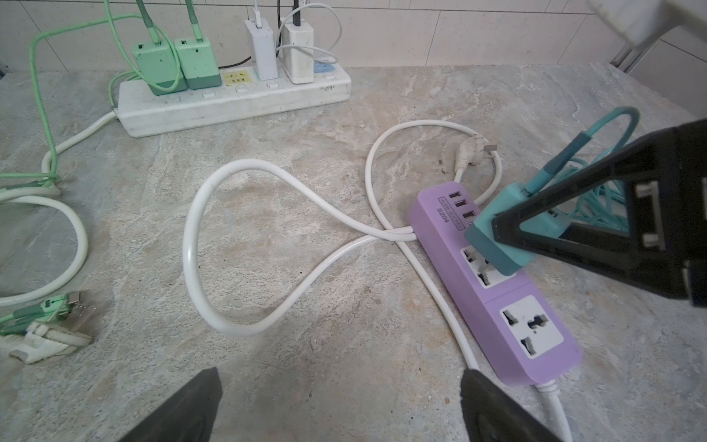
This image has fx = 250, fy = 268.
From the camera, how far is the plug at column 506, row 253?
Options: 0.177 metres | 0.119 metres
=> 0.177 metres
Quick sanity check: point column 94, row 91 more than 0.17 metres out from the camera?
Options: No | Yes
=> Yes
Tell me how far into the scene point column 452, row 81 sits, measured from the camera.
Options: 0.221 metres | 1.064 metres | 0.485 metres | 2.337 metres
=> 0.485 metres
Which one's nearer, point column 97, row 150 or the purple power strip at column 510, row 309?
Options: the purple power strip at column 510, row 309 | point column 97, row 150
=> the purple power strip at column 510, row 309
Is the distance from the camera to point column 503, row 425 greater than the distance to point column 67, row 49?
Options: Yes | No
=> No
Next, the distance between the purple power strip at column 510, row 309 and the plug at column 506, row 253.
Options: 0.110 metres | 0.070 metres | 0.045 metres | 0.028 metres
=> 0.045 metres
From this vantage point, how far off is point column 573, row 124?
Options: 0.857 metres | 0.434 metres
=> 0.434 metres
